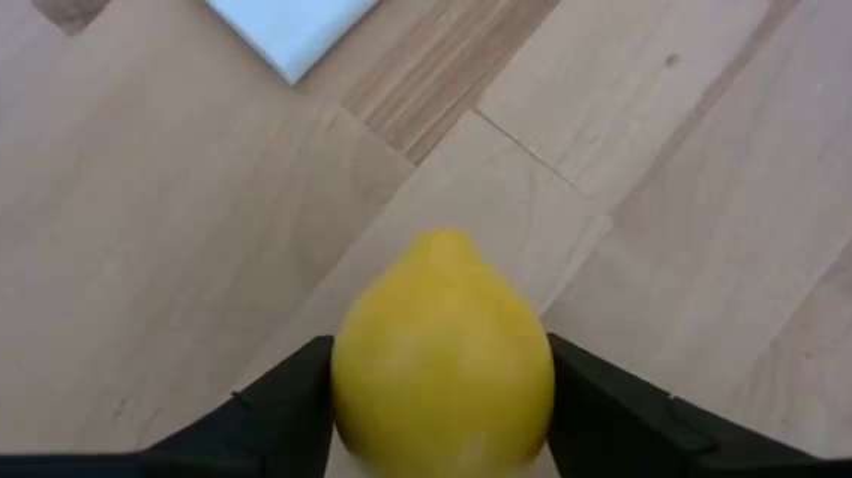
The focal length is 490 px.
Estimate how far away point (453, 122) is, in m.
0.124
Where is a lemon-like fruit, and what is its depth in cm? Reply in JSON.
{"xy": [444, 384], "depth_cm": 7.7}
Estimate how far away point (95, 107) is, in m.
0.127
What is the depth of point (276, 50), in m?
0.123
